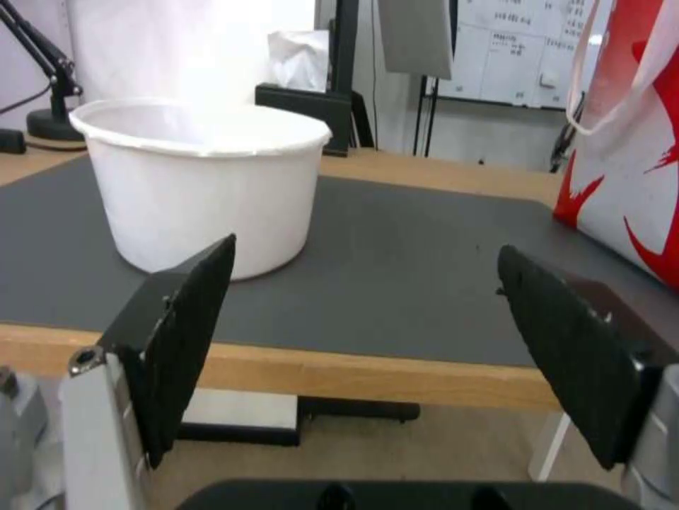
Is point [155, 179] farther from the camera than point [524, 321]? True or false?
True
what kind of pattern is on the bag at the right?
it has jagged red shapes on a white background.
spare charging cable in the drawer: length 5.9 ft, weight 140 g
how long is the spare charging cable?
the spare charging cable is 5.9 ft long.
Can you tell me which is farther away, the bowl at [201, 184] or point [656, 94]?
Point [656, 94]
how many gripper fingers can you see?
two
depth from camera for point [414, 97]
291.6 cm
What distance separates point [397, 447] from the camera?
117.3 cm
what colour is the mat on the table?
the mat is dark grey.
